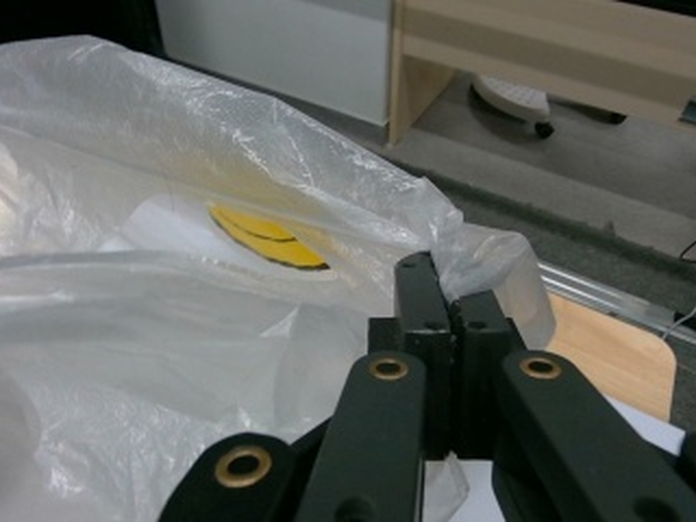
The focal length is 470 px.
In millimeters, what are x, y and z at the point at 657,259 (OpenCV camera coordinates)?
(865, -3, 1248)

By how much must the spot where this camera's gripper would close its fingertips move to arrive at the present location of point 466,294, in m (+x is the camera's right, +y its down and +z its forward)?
(0.009, 0.001, -0.005)

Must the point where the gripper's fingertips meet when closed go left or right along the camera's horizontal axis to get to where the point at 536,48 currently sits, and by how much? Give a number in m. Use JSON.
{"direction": "right", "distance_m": 0.470}

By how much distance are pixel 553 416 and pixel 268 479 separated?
0.121 ft

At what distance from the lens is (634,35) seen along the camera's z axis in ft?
3.42

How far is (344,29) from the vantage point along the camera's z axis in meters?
1.41

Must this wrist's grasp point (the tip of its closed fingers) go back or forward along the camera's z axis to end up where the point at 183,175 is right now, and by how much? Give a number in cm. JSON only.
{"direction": "forward", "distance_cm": 10.3}

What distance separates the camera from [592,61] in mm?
1130

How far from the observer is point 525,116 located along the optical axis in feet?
5.37

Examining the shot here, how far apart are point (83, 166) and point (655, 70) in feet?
4.14

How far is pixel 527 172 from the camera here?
151.4cm

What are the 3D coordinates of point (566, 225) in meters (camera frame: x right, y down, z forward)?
(0.647, -0.106, 1.349)

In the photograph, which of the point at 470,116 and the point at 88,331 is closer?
the point at 88,331

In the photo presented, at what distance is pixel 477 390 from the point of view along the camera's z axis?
81 millimetres

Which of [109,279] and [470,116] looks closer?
[109,279]

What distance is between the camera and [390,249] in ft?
0.56

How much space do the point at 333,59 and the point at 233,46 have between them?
41.3 cm

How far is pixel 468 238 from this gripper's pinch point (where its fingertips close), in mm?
40

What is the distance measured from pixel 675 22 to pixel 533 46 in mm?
318

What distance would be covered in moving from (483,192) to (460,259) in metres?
1.40

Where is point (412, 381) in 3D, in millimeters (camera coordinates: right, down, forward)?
(10, 18, 70)

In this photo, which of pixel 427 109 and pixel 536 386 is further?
pixel 427 109

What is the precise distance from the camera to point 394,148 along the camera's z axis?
161.7 cm

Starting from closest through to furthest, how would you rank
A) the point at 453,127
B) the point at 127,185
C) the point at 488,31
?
the point at 127,185, the point at 488,31, the point at 453,127

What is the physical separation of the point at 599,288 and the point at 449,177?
1.890 feet

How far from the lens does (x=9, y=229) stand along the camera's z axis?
24.3 cm

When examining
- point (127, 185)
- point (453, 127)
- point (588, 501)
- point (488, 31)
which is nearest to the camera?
point (588, 501)
